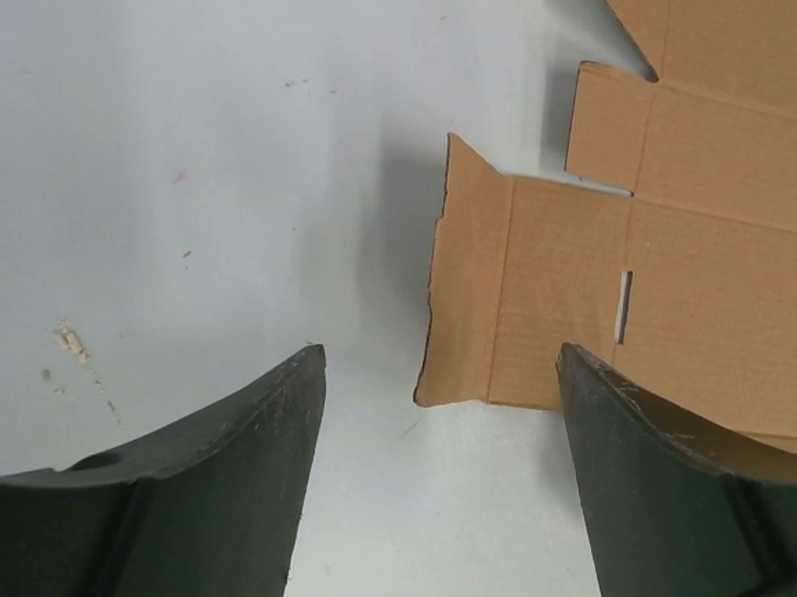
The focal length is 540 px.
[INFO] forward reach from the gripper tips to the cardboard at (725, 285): 0.061 m
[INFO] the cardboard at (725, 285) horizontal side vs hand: Right
